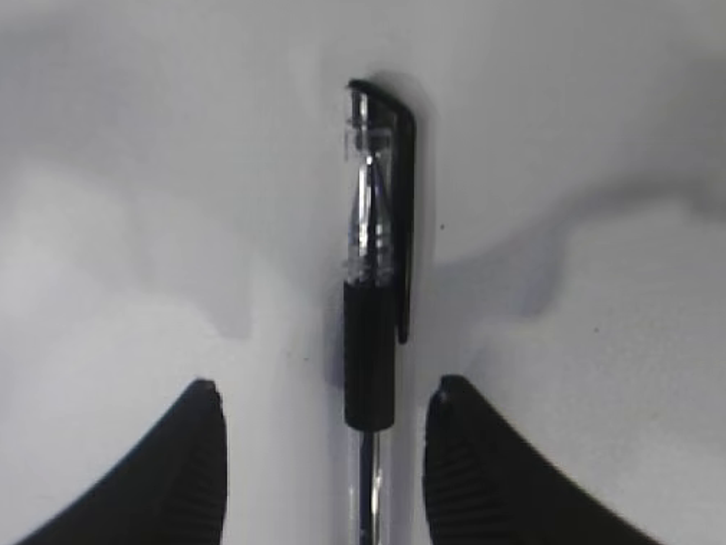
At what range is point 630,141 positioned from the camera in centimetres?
13.3

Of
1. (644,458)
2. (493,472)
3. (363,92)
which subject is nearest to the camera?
(493,472)

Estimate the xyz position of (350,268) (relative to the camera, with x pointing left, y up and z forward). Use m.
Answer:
(0.003, 0.001, 0.137)

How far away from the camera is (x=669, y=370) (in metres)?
0.144

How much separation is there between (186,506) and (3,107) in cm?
9.2

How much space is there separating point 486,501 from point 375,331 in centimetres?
5.6

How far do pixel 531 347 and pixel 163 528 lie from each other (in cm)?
8.7

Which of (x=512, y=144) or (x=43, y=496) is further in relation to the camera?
(x=43, y=496)

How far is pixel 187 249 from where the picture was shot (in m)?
0.143

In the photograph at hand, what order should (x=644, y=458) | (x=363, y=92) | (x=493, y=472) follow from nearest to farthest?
(x=493, y=472)
(x=363, y=92)
(x=644, y=458)

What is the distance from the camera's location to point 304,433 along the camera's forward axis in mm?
152

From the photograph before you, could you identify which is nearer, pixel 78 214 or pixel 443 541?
pixel 443 541

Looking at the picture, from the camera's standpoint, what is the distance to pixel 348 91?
131mm

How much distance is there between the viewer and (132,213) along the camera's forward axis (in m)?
0.141

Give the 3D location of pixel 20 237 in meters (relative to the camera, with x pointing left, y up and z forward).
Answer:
(0.071, 0.007, 0.144)

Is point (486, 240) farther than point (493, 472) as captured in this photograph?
Yes

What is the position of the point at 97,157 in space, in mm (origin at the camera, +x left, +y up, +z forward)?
(53, 23, 139)

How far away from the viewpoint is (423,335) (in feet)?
0.477

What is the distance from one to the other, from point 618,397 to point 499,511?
0.075 metres

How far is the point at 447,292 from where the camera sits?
0.468ft

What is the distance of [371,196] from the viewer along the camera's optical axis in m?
0.134
